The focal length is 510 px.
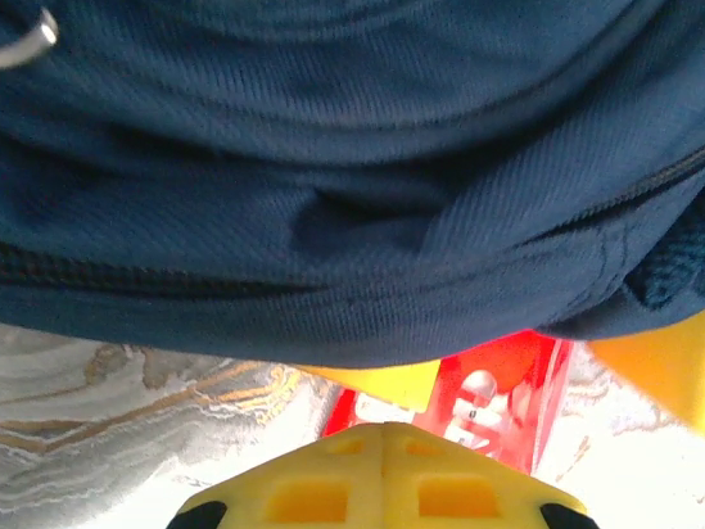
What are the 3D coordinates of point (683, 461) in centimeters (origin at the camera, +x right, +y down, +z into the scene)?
(14.5, 8.7, 21.3)

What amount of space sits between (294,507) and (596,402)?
0.508 feet

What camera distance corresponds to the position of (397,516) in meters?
0.060

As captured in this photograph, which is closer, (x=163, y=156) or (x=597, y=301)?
(x=163, y=156)

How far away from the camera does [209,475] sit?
123 mm

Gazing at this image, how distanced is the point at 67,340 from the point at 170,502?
0.044 m

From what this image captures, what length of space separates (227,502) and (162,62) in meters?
0.056

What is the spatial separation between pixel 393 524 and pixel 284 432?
0.255 feet

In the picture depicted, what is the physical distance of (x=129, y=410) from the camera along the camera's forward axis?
11.6cm

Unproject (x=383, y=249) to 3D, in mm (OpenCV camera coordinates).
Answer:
(4, -2, 71)

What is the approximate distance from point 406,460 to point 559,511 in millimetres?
22

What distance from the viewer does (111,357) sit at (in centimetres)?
11.5

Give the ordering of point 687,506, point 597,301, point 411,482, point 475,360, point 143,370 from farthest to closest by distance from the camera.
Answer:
point 687,506, point 475,360, point 143,370, point 597,301, point 411,482

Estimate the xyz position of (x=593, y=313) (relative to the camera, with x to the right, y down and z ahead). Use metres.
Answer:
(0.053, 0.011, 0.107)

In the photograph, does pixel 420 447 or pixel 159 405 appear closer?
pixel 420 447

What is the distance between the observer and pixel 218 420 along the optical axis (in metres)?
0.125

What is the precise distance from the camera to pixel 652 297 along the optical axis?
10.1 cm

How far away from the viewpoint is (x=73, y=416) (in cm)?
11.1

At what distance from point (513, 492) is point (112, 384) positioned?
9.0 cm

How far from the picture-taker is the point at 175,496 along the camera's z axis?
120mm

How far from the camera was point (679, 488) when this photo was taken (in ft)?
0.690

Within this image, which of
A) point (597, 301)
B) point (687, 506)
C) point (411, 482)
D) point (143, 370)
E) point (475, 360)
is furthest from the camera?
point (687, 506)

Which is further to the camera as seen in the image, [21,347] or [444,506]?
[21,347]
